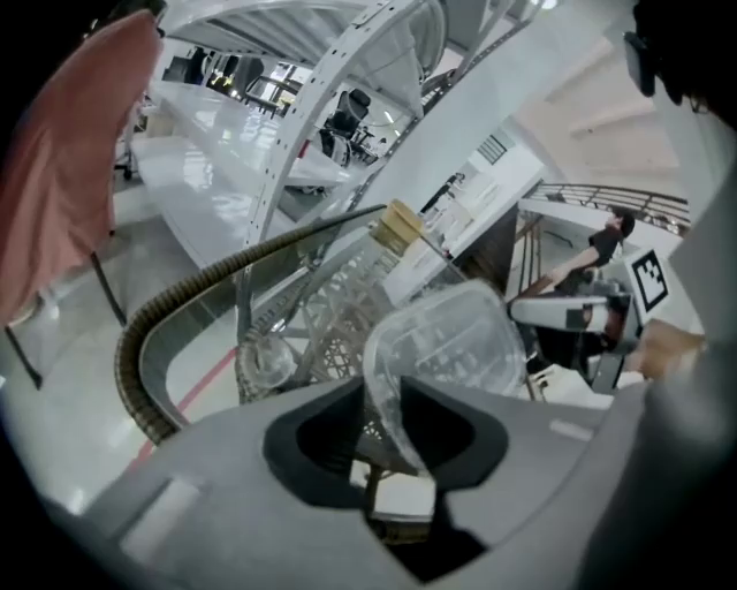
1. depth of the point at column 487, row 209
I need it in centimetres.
239.4
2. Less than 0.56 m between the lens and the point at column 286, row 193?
no
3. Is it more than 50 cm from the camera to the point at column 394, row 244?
no
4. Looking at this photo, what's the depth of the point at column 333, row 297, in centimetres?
18.1
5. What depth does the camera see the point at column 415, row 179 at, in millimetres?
565
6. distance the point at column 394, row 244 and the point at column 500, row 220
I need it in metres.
2.754
